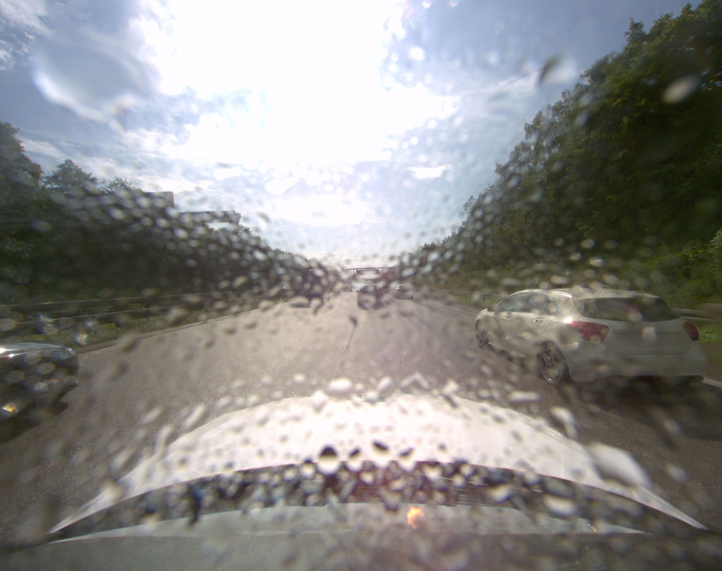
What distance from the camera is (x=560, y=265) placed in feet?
71.6

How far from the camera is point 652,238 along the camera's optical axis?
54.7ft

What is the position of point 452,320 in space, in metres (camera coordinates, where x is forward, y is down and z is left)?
(11.72, 1.40, -3.67)

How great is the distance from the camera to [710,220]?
1284 cm

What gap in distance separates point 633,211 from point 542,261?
11.3 meters

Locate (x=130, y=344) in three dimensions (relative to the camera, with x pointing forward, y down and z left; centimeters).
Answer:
(774, 151, 596)

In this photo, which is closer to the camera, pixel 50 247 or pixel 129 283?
pixel 50 247

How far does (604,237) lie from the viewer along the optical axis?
1886 cm

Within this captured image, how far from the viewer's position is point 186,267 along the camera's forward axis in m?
58.2

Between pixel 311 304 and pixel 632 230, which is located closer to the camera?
pixel 632 230

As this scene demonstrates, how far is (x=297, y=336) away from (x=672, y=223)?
18345mm

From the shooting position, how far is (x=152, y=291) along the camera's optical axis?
145 feet

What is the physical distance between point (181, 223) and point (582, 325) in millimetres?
23744

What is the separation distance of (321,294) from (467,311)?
11.6m

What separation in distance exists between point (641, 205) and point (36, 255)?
5635cm

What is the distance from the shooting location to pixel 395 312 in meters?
15.6

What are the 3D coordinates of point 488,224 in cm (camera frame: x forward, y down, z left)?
(4023, -828, -1766)

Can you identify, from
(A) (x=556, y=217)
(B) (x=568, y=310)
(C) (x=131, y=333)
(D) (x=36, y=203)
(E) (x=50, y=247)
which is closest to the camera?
(B) (x=568, y=310)

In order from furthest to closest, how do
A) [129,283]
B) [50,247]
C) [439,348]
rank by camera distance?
[129,283], [50,247], [439,348]

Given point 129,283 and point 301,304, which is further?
point 129,283

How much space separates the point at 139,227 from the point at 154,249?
1242 inches

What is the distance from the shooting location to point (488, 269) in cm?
3626

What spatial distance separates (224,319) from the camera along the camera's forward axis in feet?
44.3
